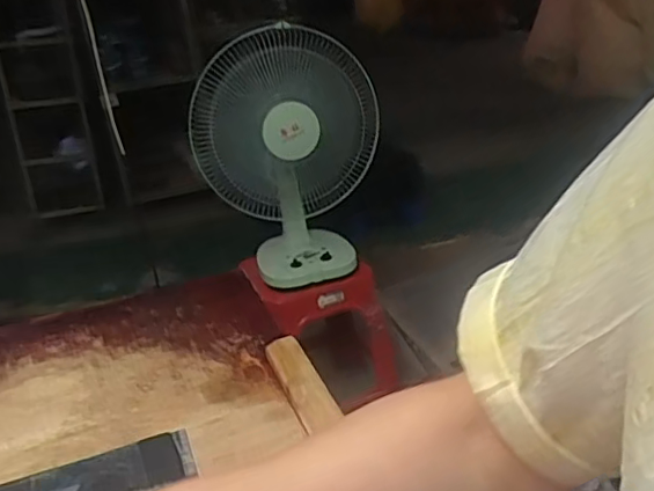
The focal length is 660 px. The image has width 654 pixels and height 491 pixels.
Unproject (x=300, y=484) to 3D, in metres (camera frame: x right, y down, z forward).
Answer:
(-0.013, 0.120, 0.331)

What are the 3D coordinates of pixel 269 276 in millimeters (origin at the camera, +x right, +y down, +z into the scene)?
(-139, 73, 1579)

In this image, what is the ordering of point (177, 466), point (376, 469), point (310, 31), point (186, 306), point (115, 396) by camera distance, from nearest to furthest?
point (376, 469) → point (177, 466) → point (115, 396) → point (186, 306) → point (310, 31)

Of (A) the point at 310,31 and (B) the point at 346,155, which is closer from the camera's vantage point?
(A) the point at 310,31

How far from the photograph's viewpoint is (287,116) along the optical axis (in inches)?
54.50

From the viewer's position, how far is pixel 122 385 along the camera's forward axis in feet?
2.270

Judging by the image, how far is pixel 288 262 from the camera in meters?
1.621

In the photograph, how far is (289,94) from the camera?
141.6cm

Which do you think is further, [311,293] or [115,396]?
[311,293]

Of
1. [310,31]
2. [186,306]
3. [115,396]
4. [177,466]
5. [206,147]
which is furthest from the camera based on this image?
[206,147]

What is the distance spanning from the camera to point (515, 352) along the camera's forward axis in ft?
1.014

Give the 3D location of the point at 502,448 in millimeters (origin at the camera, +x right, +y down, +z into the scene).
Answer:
(93, 107, 348)

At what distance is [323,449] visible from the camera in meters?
0.345

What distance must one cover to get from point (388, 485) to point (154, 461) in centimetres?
32.7

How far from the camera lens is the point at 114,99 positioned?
2658mm

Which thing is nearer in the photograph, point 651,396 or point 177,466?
point 651,396

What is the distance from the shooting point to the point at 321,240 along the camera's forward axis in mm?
1706

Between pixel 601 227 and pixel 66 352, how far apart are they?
0.679 meters

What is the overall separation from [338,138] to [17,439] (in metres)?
1.011

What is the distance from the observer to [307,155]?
146.3 cm

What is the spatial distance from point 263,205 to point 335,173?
182 mm

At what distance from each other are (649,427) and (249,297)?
2.158ft

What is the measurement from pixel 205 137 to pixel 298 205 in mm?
260
